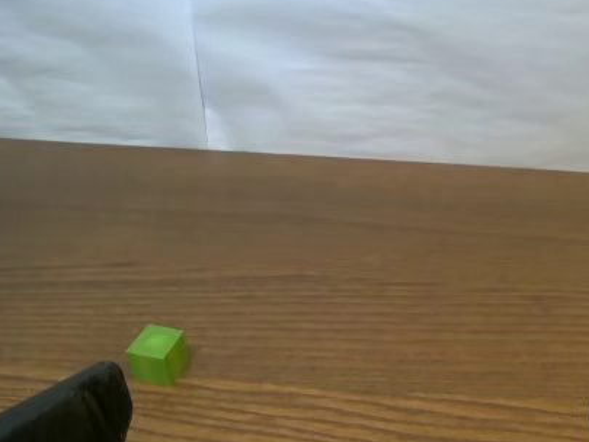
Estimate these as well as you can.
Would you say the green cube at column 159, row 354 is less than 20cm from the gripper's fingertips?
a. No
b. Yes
a. No
